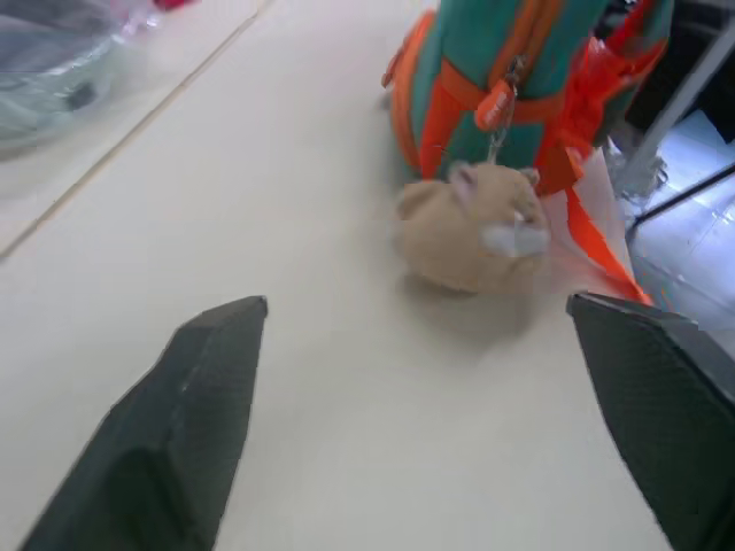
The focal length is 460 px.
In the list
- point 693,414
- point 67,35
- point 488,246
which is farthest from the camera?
point 67,35

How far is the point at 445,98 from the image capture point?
0.257 metres

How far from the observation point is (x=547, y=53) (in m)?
0.221

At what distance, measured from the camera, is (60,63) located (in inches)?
12.06

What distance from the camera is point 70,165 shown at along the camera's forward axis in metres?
0.310

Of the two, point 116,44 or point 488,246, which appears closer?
point 488,246

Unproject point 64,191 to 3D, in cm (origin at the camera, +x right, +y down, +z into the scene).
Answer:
(-20.0, -5.7, 29.5)

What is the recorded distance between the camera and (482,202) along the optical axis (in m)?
0.226

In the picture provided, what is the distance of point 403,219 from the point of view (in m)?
0.249

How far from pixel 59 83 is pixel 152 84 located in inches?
3.09

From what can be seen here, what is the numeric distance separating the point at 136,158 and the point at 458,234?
0.788ft

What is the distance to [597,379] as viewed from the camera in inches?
3.59

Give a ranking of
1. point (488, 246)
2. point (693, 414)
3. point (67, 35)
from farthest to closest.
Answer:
point (67, 35) → point (488, 246) → point (693, 414)

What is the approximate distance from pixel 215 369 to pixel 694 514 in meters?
0.074

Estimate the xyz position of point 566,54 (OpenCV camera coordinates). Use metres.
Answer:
(0.099, -0.111, 0.222)

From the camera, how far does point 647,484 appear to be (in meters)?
0.074

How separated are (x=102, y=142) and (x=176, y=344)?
1.057 feet

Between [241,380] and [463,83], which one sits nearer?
[241,380]

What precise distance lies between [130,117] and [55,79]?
5.2 centimetres

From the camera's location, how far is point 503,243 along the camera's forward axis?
22.4 centimetres

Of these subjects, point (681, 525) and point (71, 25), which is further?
point (71, 25)

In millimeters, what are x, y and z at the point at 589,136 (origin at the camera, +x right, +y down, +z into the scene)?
(154, -98, 311)

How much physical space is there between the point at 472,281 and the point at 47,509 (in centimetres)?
21.3
